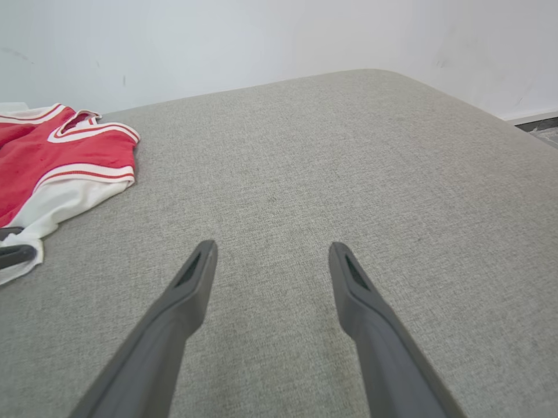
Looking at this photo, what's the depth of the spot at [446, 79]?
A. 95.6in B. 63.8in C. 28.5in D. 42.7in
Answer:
C
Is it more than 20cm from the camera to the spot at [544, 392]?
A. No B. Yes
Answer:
A
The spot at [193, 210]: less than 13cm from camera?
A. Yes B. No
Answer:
B
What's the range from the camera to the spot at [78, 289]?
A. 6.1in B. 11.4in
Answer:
A
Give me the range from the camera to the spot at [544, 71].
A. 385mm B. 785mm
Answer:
B
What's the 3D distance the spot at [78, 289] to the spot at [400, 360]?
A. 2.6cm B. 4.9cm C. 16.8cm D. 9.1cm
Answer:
C
